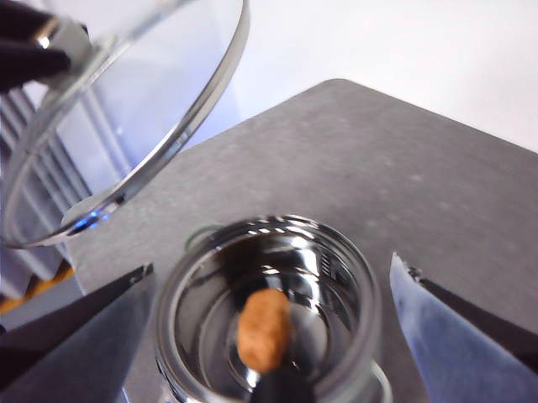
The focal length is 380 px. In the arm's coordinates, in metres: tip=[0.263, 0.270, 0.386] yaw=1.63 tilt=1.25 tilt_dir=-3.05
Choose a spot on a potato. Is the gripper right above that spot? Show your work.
Potato: pixel (262, 330)
Spot straight below the gripper: below the image
Error right in the image ≈ -0.034 m
Error up in the image ≈ 0.138 m
Image right, in the arm's axes = (cos(yaw), sin(yaw)) = (cos(1.63), sin(1.63)) = (-0.059, 0.998)
Image up, in the arm's axes = (-sin(yaw), cos(yaw)) = (-0.998, -0.059)
Move = error right × image right + error up × image up = -0.034 × (-0.059, 0.998) + 0.138 × (-0.998, -0.059) = (-0.136, -0.042) m
Target = tip + move = (0.263, 0.270) + (-0.136, -0.042) = (0.127, 0.228) m
Length of the move = √((-0.136)² + (-0.042)²) = 0.142 m
Lined up (within 0.02 m)? 0.142 ≥ 0.02, so no
